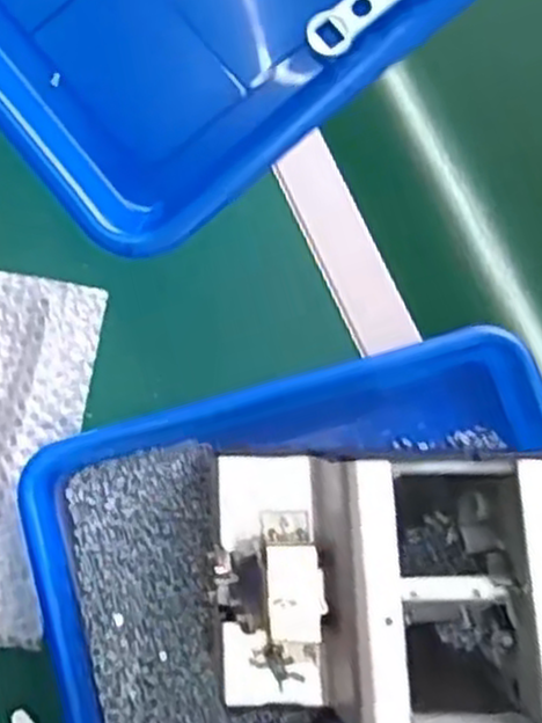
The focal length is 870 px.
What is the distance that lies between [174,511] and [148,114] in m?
0.276

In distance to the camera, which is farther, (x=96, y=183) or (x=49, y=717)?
(x=49, y=717)

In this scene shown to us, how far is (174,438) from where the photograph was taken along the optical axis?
22.00 inches

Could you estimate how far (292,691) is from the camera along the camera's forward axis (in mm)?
492

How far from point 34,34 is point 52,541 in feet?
1.049

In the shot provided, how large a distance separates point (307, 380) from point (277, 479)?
0.080 meters

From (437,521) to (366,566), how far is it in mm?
117

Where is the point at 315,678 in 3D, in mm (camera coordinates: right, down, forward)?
(19, 158, 499)

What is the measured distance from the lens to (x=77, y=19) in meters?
0.379

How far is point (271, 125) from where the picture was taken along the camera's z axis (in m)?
0.373

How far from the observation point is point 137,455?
1.869 ft

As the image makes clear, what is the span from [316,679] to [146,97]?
0.312 m

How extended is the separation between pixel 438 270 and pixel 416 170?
9.6 centimetres

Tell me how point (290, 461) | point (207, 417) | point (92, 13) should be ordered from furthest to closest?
point (207, 417)
point (290, 461)
point (92, 13)

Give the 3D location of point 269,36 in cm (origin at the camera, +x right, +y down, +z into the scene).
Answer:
(0.0, -14.7, 37.6)

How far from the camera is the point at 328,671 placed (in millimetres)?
496

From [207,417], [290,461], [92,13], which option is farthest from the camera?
[207,417]

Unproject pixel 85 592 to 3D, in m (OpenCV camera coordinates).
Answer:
(-0.116, 0.138, 0.560)

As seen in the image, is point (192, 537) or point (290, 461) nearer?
point (290, 461)

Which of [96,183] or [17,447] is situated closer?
[96,183]

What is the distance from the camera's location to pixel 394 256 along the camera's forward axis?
0.823 metres

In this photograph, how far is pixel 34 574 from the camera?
1.831ft

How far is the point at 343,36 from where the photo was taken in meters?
0.366
